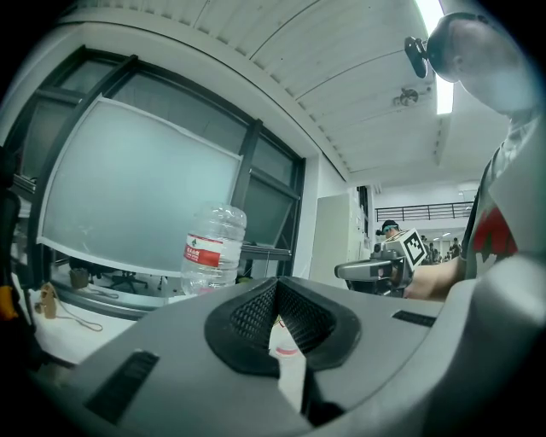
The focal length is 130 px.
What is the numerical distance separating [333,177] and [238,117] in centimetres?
167.2

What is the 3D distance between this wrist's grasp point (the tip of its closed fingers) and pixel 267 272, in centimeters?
173.8

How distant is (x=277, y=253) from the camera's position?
1455 mm

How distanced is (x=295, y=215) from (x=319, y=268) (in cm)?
72.0

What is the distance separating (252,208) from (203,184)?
557 millimetres

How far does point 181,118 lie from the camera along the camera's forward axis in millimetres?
877

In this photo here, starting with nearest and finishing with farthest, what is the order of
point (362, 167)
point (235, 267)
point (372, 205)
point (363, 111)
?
point (235, 267) → point (363, 111) → point (362, 167) → point (372, 205)

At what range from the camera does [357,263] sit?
0.659 ft

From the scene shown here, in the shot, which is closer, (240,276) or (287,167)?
(240,276)

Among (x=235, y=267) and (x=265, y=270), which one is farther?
(x=265, y=270)

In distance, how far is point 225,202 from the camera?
3.788 feet

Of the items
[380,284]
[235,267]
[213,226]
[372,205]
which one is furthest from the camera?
[372,205]

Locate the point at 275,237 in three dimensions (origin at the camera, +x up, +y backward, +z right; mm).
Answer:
(-289, -1667, 23)

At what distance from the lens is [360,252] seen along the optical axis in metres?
1.522

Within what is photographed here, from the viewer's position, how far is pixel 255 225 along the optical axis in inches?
56.88

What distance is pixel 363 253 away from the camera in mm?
1613

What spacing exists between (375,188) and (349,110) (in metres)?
5.861

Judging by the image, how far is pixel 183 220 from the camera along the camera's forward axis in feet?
2.984

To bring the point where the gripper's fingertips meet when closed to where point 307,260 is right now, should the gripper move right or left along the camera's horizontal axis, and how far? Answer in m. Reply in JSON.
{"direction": "right", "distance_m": 0.385}

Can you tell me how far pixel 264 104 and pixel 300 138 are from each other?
0.628 meters

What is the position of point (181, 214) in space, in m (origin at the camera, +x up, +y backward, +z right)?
(0.008, -0.898, -0.741)

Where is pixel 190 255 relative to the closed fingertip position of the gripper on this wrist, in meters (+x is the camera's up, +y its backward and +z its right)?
(-0.099, -0.319, -0.326)

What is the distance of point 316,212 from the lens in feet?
5.015

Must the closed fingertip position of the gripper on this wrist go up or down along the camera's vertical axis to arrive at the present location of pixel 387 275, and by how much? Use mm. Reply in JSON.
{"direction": "down", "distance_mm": 52}

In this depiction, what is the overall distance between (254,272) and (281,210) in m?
0.877

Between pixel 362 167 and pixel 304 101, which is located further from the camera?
pixel 362 167

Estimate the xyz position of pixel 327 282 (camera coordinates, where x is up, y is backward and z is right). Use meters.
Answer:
(-0.707, -1.206, 0.555)
